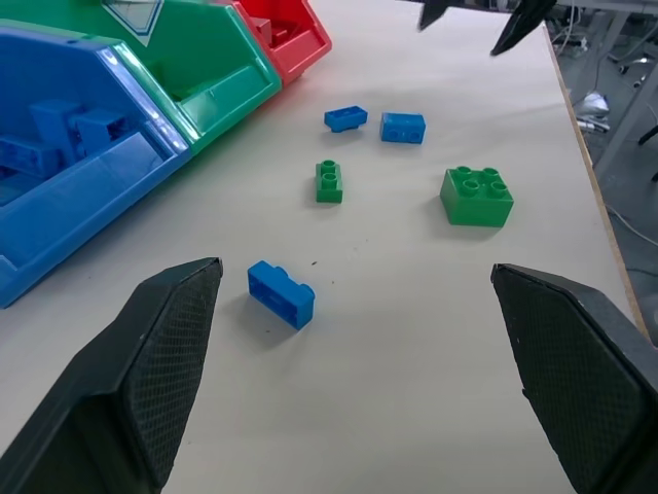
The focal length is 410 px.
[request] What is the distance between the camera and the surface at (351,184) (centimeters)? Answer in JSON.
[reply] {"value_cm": 25.4}
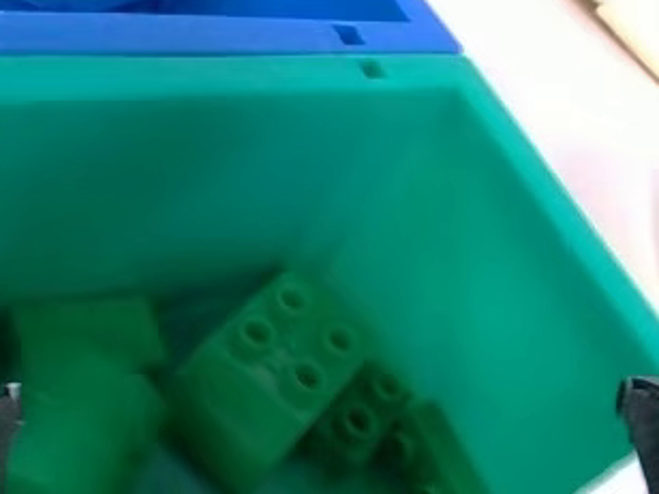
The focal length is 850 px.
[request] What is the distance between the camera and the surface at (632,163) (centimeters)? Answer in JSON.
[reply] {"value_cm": 39.9}
